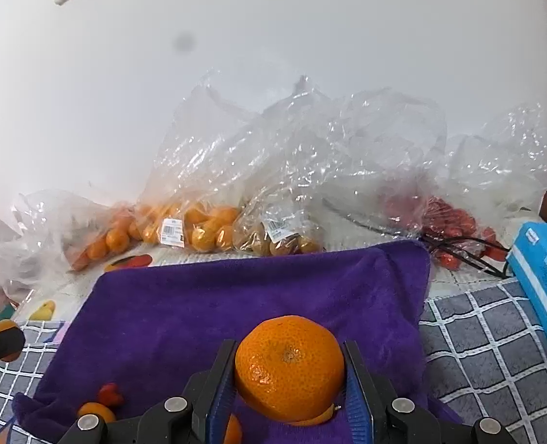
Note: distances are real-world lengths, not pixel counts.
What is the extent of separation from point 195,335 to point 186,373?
0.142 ft

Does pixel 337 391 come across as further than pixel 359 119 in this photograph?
No

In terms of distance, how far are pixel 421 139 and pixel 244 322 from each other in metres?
0.233

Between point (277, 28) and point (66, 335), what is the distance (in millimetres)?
452

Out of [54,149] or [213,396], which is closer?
[213,396]

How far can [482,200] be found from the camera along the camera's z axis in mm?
319

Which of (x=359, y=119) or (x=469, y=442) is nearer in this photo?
(x=469, y=442)

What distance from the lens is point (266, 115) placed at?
0.379 metres

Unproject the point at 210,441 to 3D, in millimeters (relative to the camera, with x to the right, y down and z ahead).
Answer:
(-17, 54, 58)

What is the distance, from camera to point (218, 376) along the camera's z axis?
82 millimetres

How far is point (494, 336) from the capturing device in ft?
0.641

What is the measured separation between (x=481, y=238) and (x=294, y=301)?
235mm

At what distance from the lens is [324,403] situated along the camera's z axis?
84 mm

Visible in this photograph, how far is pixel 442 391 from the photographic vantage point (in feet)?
0.558

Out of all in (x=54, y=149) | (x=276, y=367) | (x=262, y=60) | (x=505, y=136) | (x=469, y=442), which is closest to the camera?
(x=469, y=442)

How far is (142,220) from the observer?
0.439 metres

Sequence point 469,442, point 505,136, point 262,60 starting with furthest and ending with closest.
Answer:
1. point 262,60
2. point 505,136
3. point 469,442

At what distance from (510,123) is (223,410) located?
0.428 metres

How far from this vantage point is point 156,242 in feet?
1.421

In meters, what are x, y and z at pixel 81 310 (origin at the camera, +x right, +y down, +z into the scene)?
(-0.220, 0.090, 0.277)

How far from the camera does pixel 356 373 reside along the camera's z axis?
0.083m

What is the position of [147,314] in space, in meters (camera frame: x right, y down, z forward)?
(-0.141, 0.097, 0.296)

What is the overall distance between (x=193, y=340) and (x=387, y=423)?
236 millimetres
